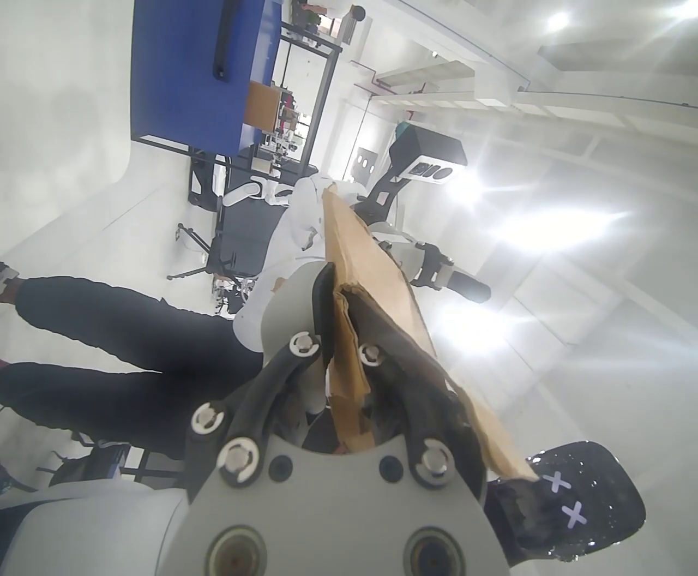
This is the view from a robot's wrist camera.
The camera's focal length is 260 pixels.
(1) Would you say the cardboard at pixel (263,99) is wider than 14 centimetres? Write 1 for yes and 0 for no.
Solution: 0
